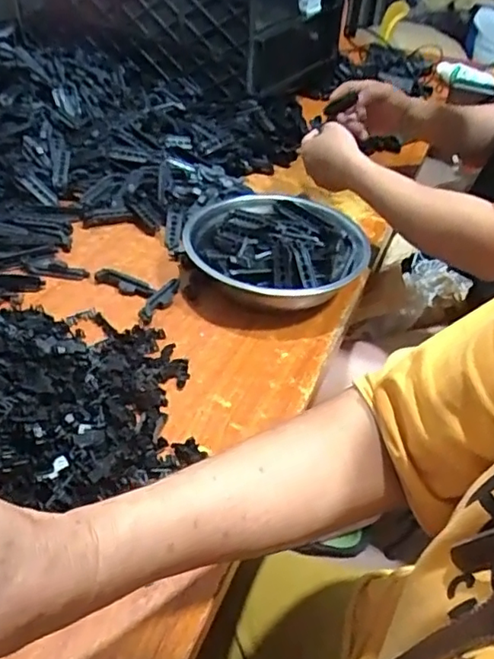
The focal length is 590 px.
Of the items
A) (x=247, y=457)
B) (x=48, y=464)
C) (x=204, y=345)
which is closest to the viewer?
(x=247, y=457)

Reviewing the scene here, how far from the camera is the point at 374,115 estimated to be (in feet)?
2.892

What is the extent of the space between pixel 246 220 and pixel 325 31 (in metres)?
0.752

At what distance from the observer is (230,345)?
2.010ft

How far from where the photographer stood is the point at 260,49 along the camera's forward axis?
3.460 feet

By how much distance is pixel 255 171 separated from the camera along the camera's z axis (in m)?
0.926

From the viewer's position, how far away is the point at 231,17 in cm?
103.5

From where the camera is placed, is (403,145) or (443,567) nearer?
(443,567)

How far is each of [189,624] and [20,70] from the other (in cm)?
92.9

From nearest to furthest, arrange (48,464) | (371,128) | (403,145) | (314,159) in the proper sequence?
(48,464), (314,159), (371,128), (403,145)

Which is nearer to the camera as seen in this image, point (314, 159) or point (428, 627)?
point (428, 627)

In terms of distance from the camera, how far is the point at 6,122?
88.2cm

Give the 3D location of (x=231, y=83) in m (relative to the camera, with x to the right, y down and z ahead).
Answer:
(-0.028, -0.435, 1.038)

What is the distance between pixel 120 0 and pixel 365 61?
1.881 ft

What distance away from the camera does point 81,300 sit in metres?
0.652

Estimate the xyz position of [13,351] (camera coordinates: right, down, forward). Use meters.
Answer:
(-0.189, 0.018, 0.484)

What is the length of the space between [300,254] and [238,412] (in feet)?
0.685

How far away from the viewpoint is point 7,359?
474 millimetres

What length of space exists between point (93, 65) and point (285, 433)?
937 mm

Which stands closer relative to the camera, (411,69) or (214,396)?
(214,396)

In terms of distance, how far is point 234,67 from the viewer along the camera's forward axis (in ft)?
3.645

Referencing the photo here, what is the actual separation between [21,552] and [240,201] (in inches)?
22.23

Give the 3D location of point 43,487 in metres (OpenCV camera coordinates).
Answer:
(-0.144, 0.111, 0.423)
